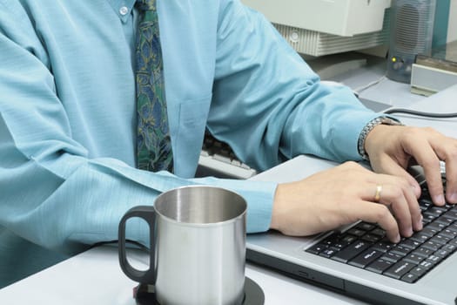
From the camera, how far is the silver wristwatch? In m, please. 1.51
From the camera, how far is the shirt pocket? In m, please. 1.68
From the camera, how far is the mug handle? In m, please. 1.12
From the camera, how far is point (224, 133)? In m, please. 1.74
From the camera, how far is point (112, 107)? In m, please. 1.52
From the camera, how far is point (32, 234)? In m, please. 1.28
Determine the distance from the mug handle at (122, 249) to the shirt pocket at (190, 134). In m, please. 0.58
